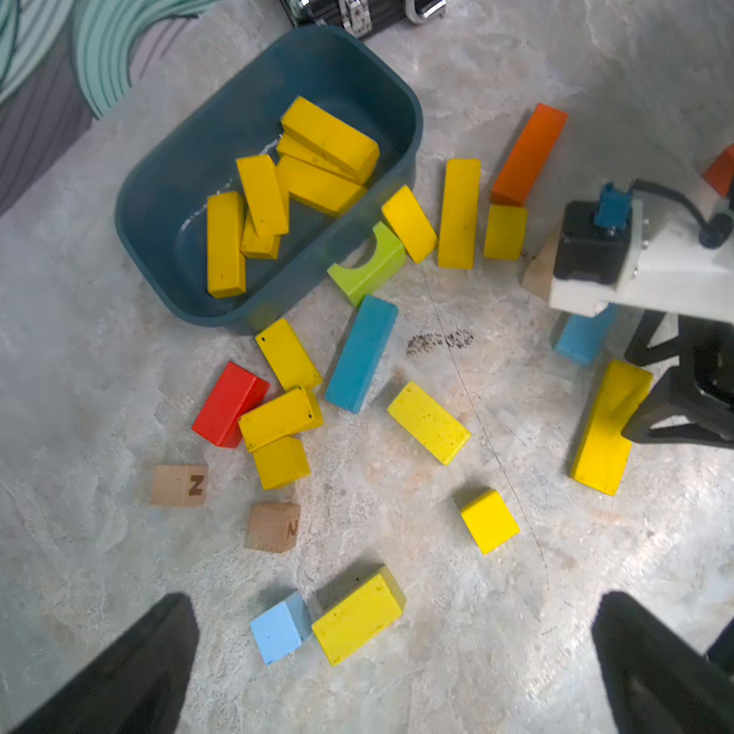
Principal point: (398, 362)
Compute the offset of the orange bar from the fingertips (where they meet when closed) in the camera frame, x right, y down, z forward, in mm.
111, -218, 248
Estimate the lime-green arch's position minus the fingertip point, component-wise along the camera axes x right, y down, z forward, in mm.
-22, -130, 233
Compute the offset of the yellow cuboid from the fingertips (where they meet when closed) in the camera frame, x right, y down, z forward, in mm.
-26, 104, 183
